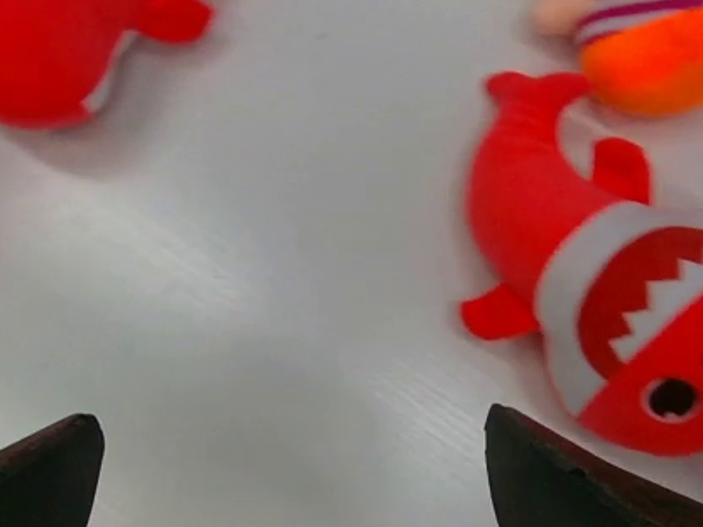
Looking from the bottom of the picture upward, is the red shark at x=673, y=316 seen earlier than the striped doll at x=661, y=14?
yes
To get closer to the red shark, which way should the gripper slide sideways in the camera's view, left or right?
right
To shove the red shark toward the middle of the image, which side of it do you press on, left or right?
right
